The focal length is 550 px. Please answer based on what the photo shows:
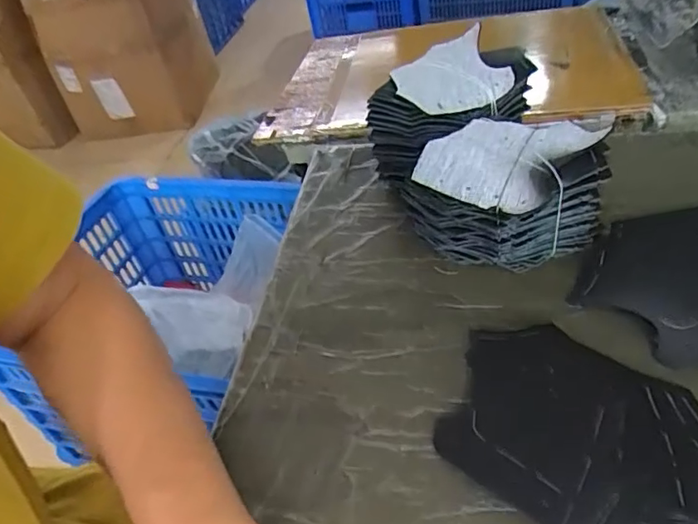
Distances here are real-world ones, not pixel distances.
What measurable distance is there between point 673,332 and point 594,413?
101 millimetres

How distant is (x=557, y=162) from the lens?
1.316ft

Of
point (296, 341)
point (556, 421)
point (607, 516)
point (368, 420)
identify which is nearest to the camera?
point (607, 516)

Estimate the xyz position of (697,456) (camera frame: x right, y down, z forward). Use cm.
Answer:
(20.1, 11.2, 30.4)

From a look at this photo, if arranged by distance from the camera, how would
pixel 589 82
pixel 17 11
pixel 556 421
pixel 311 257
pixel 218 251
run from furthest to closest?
pixel 17 11
pixel 218 251
pixel 589 82
pixel 311 257
pixel 556 421

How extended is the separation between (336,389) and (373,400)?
0.092ft

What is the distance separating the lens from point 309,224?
53.0 cm

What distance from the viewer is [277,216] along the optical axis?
977 mm

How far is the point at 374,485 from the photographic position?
1.098 ft

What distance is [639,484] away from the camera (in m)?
0.290

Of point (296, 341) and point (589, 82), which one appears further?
point (589, 82)

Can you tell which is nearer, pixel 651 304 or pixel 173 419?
pixel 173 419

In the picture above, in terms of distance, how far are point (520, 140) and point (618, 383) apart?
0.195m

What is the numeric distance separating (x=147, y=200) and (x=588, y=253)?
0.843 meters

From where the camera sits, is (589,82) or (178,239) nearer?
(589,82)

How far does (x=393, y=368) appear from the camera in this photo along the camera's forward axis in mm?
394

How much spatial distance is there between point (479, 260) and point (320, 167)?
0.732 feet

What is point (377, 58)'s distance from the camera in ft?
3.289

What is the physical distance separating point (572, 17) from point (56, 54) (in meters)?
2.030

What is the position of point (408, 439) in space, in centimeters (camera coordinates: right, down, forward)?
(3.9, 11.3, 35.2)

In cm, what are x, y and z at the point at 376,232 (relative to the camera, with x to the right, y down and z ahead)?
(2.6, -2.6, 50.8)

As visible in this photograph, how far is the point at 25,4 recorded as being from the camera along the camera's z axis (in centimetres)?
214.1

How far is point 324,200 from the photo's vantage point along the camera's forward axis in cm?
54.9
